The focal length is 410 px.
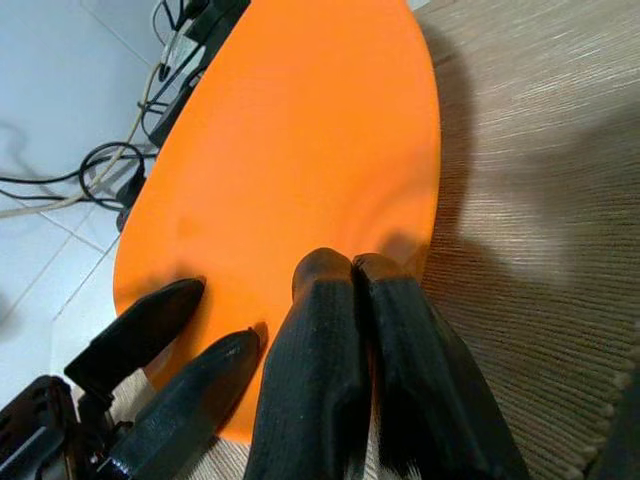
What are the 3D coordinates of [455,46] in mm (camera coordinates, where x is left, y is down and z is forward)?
(-69, -96, 202)

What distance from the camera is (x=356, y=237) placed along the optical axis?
14.9 cm

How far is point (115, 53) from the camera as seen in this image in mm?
609

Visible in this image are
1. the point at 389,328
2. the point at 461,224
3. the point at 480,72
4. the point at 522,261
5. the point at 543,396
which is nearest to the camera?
the point at 389,328

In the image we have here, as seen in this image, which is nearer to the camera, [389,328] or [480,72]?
[389,328]

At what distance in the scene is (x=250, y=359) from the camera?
0.544 feet

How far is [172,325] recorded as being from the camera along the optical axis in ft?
0.688

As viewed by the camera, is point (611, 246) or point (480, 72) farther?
point (480, 72)

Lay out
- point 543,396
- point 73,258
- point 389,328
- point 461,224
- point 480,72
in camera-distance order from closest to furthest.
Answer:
point 389,328 → point 543,396 → point 461,224 → point 480,72 → point 73,258

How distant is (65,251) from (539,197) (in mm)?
684

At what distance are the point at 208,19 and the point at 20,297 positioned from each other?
49.2 cm

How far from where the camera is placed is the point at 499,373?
0.314 ft

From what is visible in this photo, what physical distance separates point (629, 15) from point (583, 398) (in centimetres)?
12.2

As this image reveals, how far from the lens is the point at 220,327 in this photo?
0.203 metres

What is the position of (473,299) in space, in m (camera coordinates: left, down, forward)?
(-0.043, 0.019, 0.112)

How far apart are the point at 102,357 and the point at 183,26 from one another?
47.6 cm

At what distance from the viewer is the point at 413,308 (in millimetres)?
68

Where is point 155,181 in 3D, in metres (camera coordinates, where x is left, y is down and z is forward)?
(0.118, -0.037, 0.281)

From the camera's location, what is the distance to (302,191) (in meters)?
0.193

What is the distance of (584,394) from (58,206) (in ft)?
2.264

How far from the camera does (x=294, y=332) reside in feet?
0.209

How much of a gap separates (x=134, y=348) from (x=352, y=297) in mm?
170

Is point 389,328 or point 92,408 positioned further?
point 92,408
